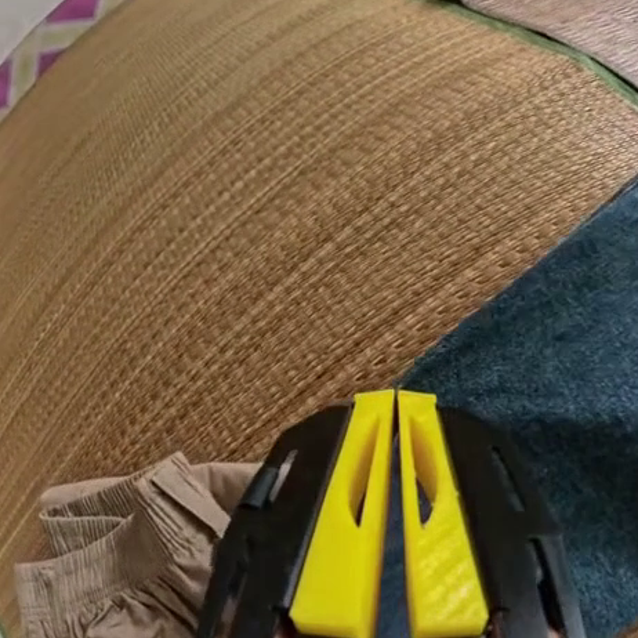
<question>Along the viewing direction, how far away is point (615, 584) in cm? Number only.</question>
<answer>15.8</answer>
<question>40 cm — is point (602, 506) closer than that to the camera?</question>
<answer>yep</answer>
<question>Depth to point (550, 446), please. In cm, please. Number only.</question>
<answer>20.7</answer>
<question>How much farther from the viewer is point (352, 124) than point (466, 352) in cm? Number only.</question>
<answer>13.1</answer>
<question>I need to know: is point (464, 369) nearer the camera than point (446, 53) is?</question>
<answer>yep</answer>
